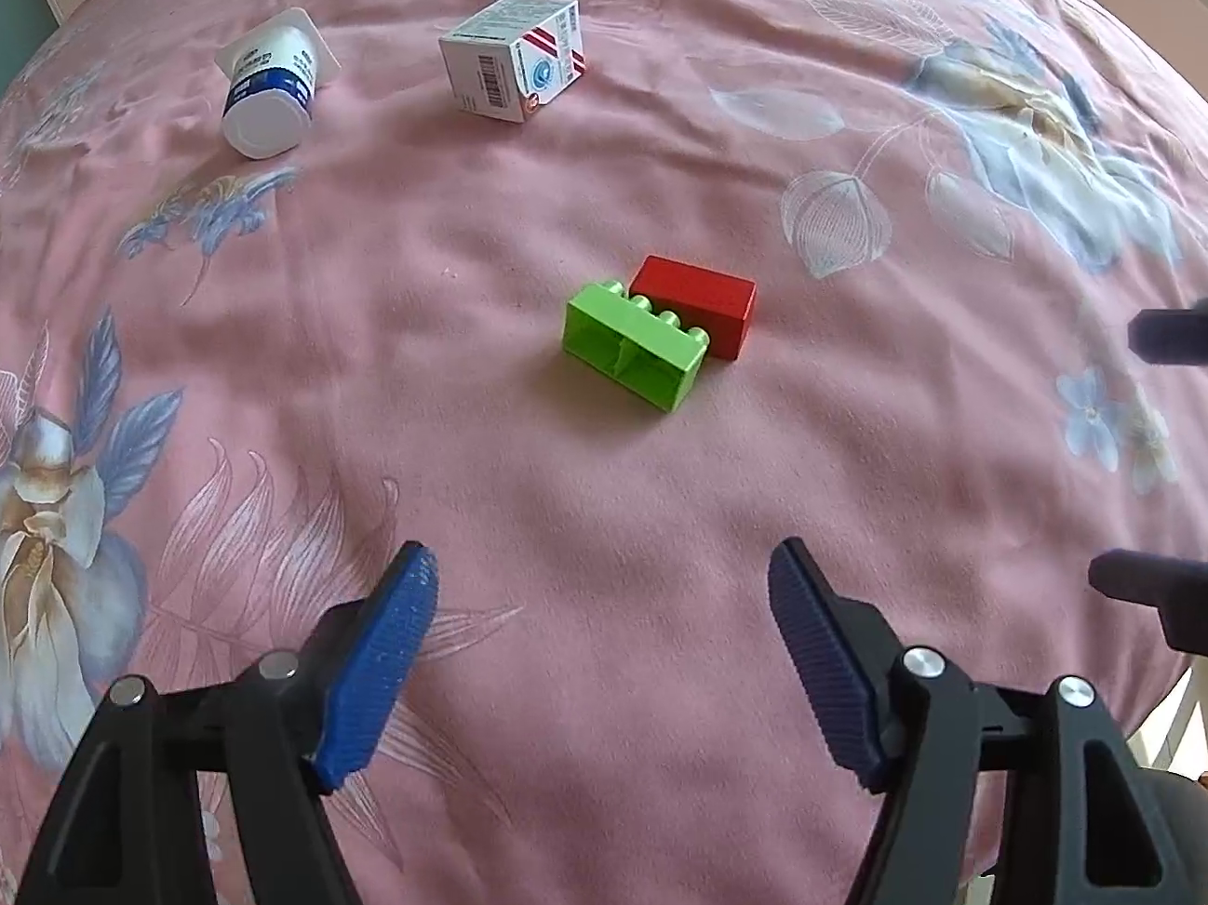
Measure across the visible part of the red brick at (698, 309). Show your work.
Physical span: about 4.0 cm
Edge pixels: (632, 293), (751, 323)
Apparent span = sqrt((751 - 632)^2 + (323 - 293)^2) = 123 px
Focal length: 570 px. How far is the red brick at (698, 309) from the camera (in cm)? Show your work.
Depth = focal length * physical span / apparent span = 570 * 4.0 / 123 = 18.5 cm
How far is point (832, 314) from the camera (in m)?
0.19
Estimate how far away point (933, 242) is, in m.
0.20
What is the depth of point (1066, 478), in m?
0.15
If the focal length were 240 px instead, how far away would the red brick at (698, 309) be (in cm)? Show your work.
Depth = focal length * physical span / apparent span = 240 * 4.0 / 123 = 7.8 cm
